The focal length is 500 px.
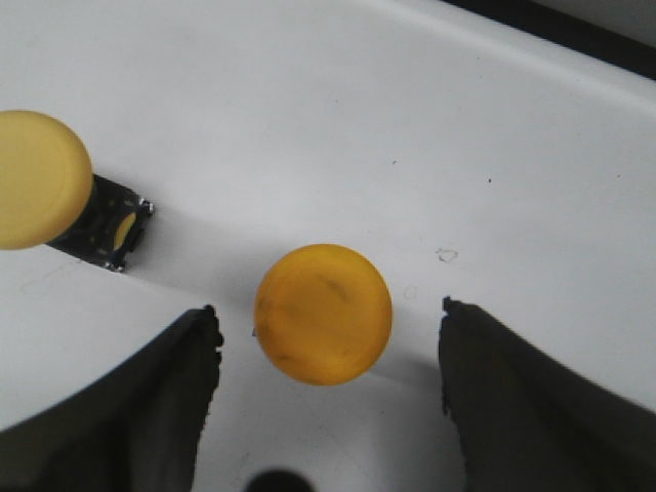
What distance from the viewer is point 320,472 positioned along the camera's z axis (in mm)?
197

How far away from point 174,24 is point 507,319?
0.643 feet

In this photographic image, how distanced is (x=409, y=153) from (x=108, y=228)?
12.8 centimetres

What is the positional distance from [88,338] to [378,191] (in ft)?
0.433

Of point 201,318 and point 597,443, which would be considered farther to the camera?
point 201,318

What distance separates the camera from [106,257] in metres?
0.168

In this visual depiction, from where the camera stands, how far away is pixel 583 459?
0.066 metres

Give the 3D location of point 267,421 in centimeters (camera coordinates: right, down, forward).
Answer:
(-2.4, 7.8, 19.9)

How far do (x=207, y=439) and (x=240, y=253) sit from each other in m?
0.073

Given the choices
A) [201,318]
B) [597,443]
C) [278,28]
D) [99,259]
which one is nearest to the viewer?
[597,443]

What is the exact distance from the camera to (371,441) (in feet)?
0.661

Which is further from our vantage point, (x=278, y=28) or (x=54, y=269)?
(x=278, y=28)

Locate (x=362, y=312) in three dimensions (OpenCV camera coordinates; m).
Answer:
(0.009, 0.024, 0.137)

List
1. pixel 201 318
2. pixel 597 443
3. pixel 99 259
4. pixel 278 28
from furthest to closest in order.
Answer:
pixel 278 28
pixel 99 259
pixel 201 318
pixel 597 443

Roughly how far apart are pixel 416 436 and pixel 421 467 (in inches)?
0.47

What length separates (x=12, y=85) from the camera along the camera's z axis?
214 millimetres

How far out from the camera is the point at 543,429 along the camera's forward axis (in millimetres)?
76

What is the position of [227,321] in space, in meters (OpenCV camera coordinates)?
(-0.041, 0.040, 0.204)

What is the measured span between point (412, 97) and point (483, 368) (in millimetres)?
159

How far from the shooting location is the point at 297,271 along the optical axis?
13.8cm

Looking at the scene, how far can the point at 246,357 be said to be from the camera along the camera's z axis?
0.203 metres

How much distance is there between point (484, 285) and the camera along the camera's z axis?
0.218 m

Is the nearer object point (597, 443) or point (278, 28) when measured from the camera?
point (597, 443)
